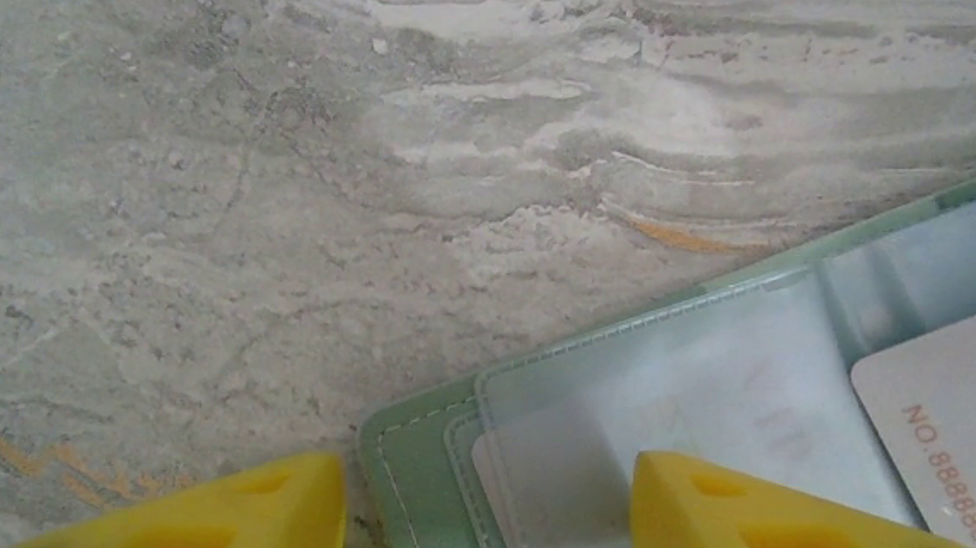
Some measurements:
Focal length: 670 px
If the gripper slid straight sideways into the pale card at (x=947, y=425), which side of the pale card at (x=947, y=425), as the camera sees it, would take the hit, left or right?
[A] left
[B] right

[A]

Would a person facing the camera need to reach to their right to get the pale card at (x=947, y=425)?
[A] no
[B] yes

[A]

